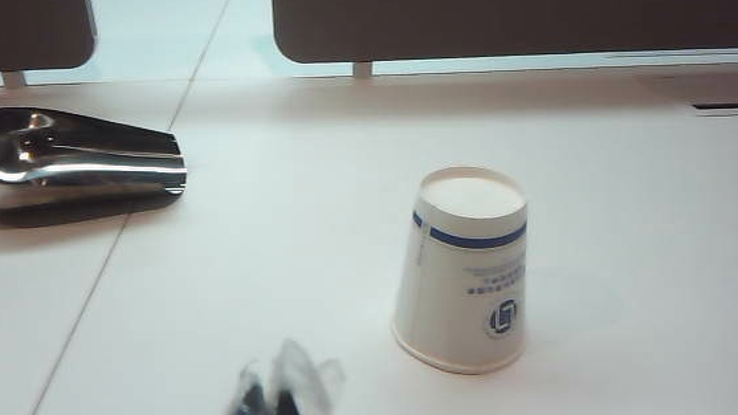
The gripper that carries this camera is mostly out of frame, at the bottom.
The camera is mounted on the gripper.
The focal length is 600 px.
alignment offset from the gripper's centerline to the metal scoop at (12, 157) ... 23.3 centimetres left / 14.1 centimetres down.
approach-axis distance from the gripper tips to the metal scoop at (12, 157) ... 33.9 centimetres.
